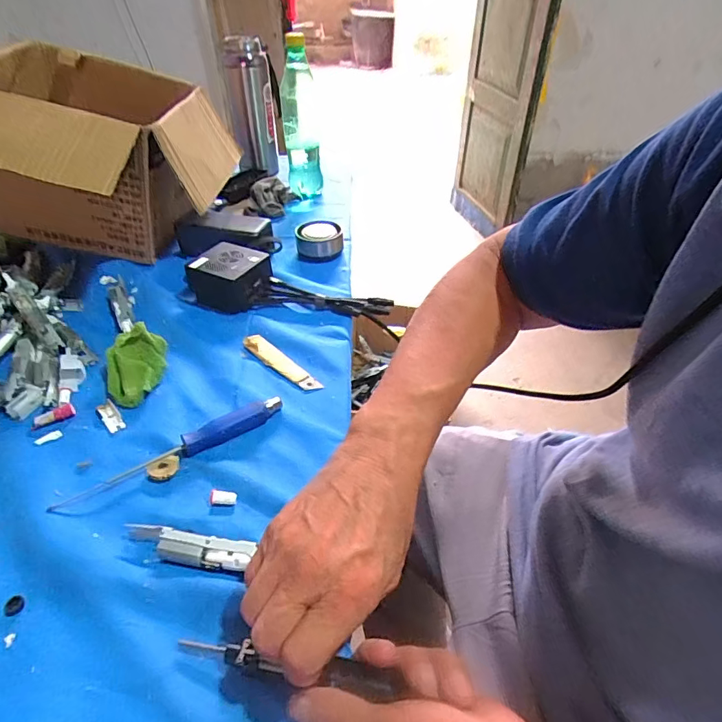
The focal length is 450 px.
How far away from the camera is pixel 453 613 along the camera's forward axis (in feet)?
1.352

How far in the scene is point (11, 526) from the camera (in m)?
0.332

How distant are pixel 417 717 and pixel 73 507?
281 mm

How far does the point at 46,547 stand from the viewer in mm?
321

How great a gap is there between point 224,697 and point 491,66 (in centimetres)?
200.3

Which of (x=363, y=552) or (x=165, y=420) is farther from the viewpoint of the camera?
(x=165, y=420)

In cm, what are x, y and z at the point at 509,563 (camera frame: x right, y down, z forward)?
(13.1, 17.9, 39.8)

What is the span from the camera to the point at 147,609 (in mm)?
289

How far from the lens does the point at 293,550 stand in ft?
0.802

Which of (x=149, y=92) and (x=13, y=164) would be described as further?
(x=149, y=92)

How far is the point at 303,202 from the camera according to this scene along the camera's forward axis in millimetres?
776

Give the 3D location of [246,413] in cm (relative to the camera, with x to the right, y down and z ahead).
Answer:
(-10.3, 4.7, 40.3)

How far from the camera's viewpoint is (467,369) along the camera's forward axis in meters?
0.339

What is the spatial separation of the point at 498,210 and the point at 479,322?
1.637m

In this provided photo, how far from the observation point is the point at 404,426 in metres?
0.290

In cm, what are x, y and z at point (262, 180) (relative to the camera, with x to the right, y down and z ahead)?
(-16.8, -30.8, 77.1)

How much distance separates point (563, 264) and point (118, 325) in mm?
455

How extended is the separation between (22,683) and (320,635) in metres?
0.187

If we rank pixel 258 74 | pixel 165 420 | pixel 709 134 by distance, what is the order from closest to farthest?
1. pixel 709 134
2. pixel 165 420
3. pixel 258 74

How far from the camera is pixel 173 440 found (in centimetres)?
39.3

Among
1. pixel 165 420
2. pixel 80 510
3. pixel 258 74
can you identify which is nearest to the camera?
pixel 80 510

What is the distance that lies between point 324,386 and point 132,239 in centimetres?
35.4
